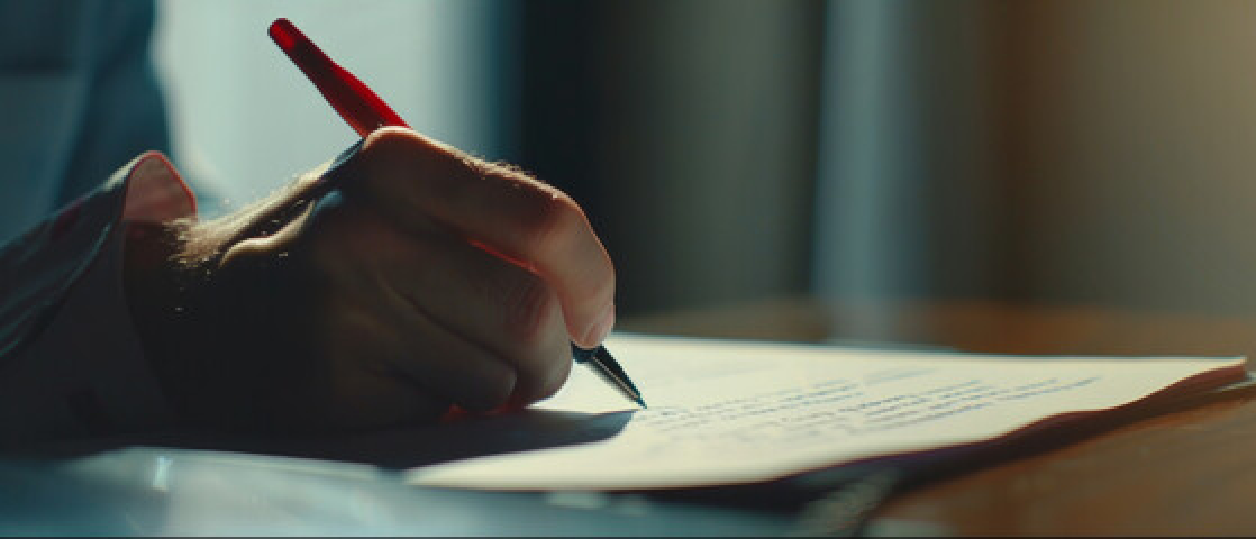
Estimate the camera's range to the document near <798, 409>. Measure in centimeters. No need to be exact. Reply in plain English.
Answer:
From where the picture was taken, the document near <798, 409> is about 40 cm away.
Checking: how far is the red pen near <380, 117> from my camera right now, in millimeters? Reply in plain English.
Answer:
The distance between the lens and the red pen near <380, 117> is 435 mm.
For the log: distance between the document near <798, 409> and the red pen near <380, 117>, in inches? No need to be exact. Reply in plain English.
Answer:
The distance from the document near <798, 409> to the red pen near <380, 117> is 5 in.
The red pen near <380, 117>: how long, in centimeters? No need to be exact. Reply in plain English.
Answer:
Along its longest axis, the red pen near <380, 117> measures 14 cm.
